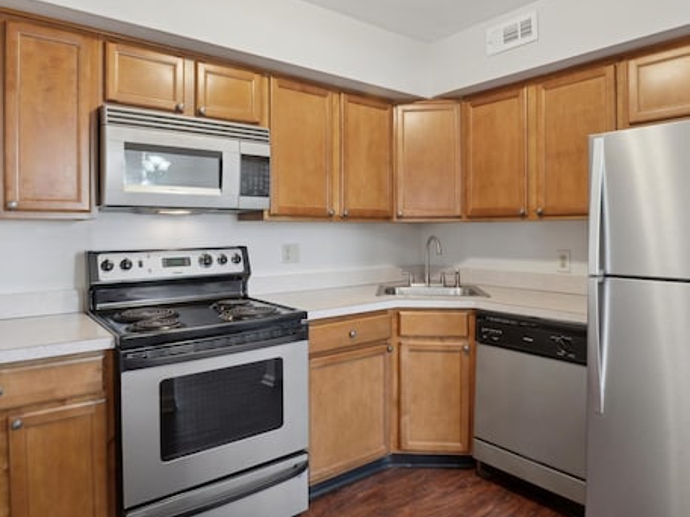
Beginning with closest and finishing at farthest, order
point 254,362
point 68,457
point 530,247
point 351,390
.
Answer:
point 68,457, point 254,362, point 351,390, point 530,247

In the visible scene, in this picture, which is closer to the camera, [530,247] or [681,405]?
[681,405]

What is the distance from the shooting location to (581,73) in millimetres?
2525

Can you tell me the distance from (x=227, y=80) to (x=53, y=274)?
4.01 feet

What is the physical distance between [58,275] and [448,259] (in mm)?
2461

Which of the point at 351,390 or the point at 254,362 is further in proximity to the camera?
the point at 351,390

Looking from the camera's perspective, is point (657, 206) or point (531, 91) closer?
point (657, 206)

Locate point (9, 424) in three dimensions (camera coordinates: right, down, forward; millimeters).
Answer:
(-1113, 547, 1672)

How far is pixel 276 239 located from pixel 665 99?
2096mm

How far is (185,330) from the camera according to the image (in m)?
1.95

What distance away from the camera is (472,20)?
285cm

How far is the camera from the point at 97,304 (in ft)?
7.47

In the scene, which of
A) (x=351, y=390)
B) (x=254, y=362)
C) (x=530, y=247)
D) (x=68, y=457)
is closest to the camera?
(x=68, y=457)

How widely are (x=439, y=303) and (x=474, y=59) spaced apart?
4.77 feet

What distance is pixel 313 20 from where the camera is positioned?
2636 millimetres

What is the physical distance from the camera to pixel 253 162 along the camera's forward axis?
2.46 metres

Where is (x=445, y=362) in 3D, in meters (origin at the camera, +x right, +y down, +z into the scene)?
(0.55, 0.57, 2.78)

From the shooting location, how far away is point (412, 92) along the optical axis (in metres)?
3.08

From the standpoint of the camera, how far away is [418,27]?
295cm

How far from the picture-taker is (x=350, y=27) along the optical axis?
2796 mm

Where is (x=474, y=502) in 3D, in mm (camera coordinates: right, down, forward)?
(628, 1184, 2500)

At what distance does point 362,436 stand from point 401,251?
1413 mm

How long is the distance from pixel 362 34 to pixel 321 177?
34.9 inches
